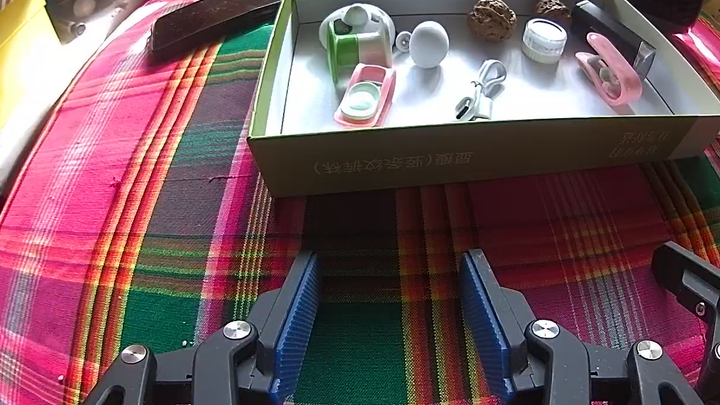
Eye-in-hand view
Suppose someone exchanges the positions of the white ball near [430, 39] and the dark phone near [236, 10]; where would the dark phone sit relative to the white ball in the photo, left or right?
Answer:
right
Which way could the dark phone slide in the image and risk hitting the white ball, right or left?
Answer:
right
